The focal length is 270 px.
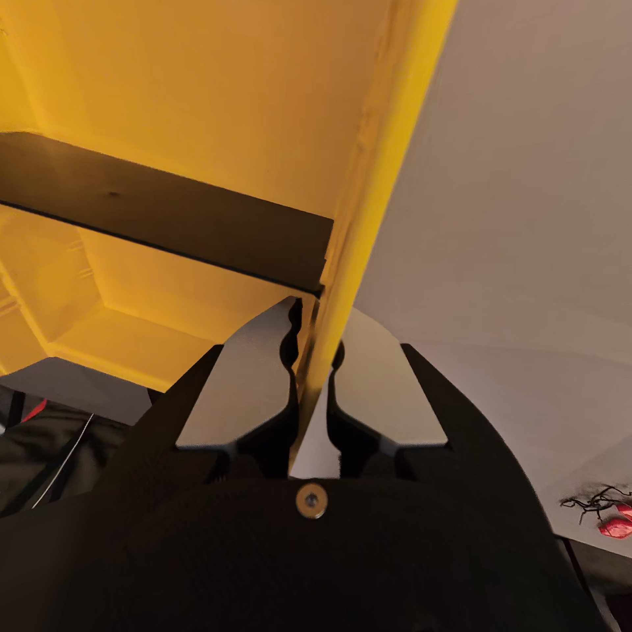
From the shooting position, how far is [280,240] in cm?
11.6

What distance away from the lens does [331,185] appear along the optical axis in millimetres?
136

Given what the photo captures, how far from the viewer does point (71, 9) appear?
11.9cm

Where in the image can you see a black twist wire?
(596, 504)

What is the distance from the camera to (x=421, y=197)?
0.442 feet

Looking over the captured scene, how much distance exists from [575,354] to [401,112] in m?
0.196

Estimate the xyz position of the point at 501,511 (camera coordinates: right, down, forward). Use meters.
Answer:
(0.036, 0.038, 0.052)

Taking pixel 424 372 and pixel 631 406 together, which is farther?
pixel 631 406

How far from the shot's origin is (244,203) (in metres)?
0.139

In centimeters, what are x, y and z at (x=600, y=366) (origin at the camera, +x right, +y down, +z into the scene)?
(17.8, 3.2, 16.6)

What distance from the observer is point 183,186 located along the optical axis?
0.139m

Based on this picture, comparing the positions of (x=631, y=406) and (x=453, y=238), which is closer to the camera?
(x=453, y=238)

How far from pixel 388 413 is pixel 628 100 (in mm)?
149

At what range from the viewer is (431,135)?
0.120m

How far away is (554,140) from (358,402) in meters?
0.137

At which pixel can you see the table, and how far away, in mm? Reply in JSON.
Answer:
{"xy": [513, 239], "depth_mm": 137}

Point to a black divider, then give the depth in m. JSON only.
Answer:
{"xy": [164, 219], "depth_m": 0.111}

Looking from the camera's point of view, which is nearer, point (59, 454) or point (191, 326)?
point (191, 326)

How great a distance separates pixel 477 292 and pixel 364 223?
127 mm

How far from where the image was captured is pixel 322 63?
11.3 cm
